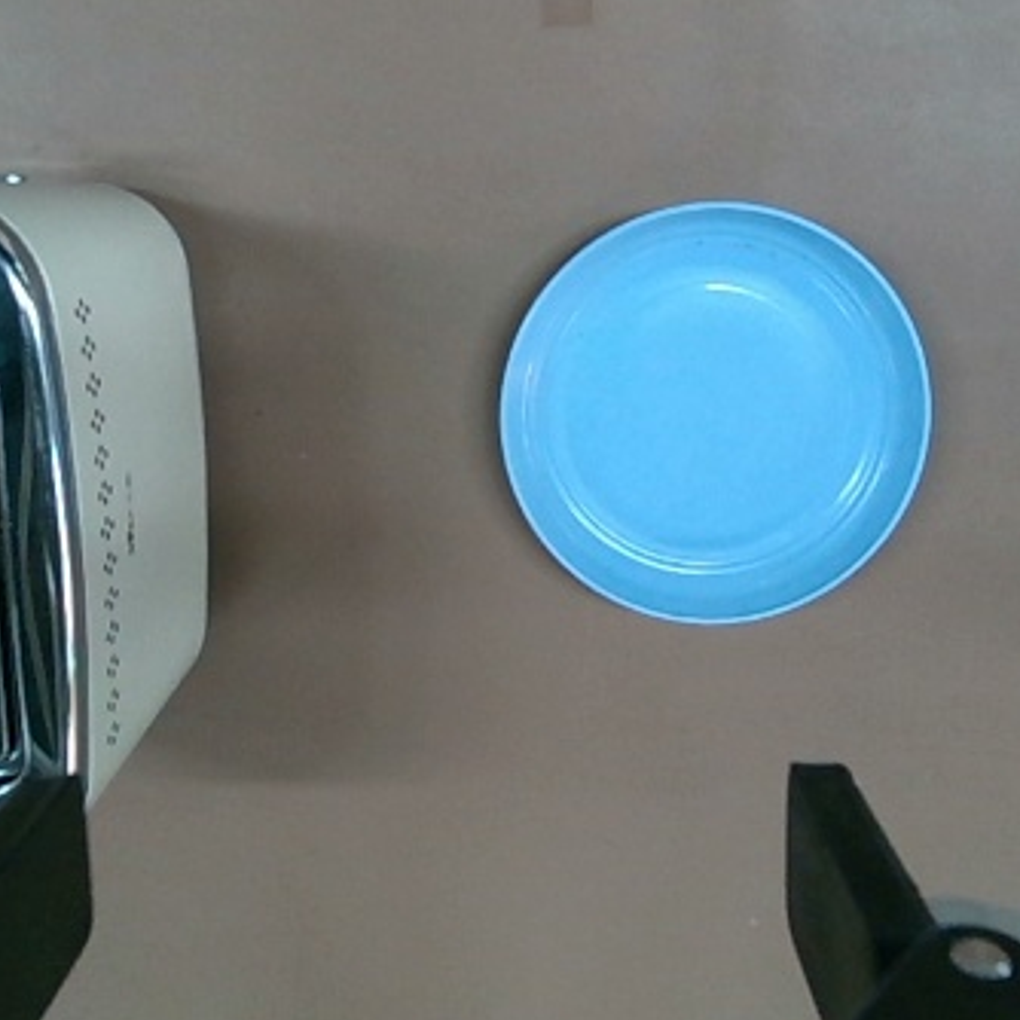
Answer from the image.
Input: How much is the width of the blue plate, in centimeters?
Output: 19.7 cm
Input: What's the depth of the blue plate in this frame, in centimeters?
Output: 55.7 cm
